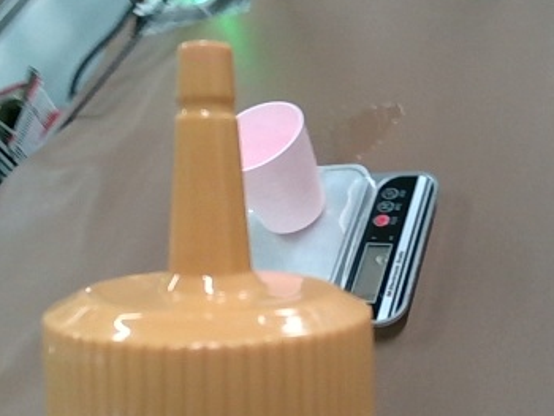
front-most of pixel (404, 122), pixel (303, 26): pixel (404, 122)
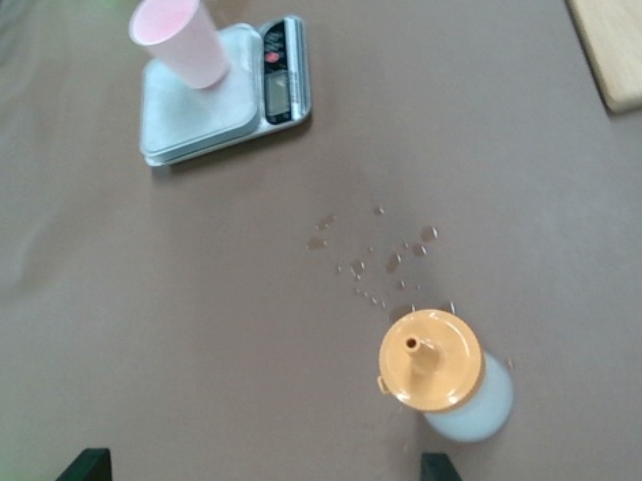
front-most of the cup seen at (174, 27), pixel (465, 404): pixel (465, 404)
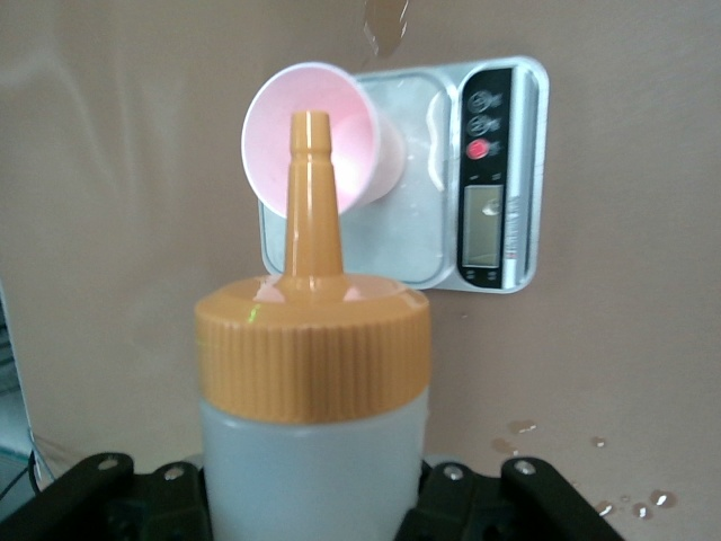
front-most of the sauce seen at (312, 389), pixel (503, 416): the sauce seen at (312, 389)
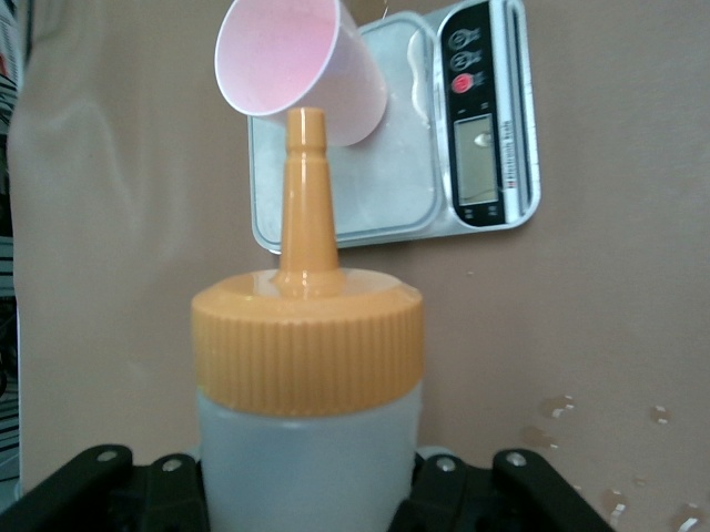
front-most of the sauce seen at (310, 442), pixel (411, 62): the sauce seen at (310, 442)
